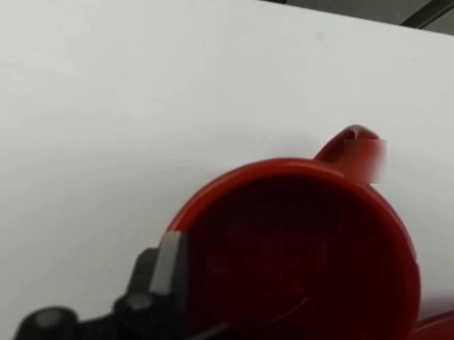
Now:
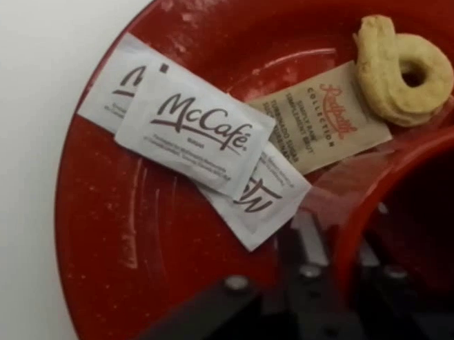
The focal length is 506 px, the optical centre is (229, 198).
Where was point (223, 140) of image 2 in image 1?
out of view
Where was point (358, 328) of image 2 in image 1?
on the gripper
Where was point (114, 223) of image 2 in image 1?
out of view
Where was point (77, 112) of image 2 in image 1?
out of view
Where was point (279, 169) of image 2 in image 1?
out of view
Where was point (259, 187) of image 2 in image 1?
out of view
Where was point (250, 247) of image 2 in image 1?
out of view
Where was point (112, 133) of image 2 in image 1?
out of view
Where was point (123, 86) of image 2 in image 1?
out of view
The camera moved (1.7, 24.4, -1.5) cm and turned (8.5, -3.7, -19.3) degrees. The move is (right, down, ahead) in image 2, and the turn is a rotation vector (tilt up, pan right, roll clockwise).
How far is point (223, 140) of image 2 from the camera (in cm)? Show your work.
Match in image 1: out of view, so can't triangulate
Depth ≈ 24.1 cm
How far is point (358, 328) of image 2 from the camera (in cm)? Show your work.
Match in image 1: it moves with the camera, so can't triangulate
Depth ≈ 10.0 cm
